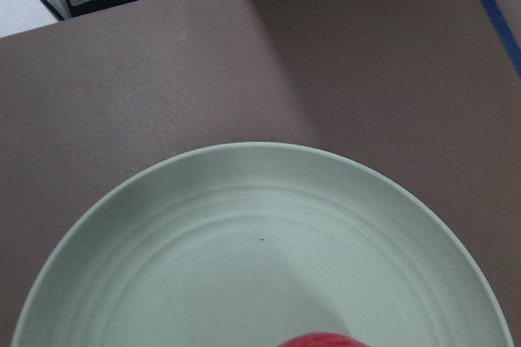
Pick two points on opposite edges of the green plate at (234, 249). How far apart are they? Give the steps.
True size ≈ 23.2 cm
Opposite edges: (30, 292), (492, 292)
Apparent size = 492 - 30 = 462 px
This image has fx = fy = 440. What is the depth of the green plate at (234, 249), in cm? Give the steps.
Distance = focal length × true size / apparent size = 440 × 23.2 / 462 = 22.1 cm
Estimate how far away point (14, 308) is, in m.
0.233
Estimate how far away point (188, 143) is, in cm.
26.1
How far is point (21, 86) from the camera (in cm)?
26.5
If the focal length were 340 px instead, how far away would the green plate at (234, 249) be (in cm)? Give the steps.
Distance = focal length × true size / apparent size = 340 × 23.2 / 462 = 17.1 cm
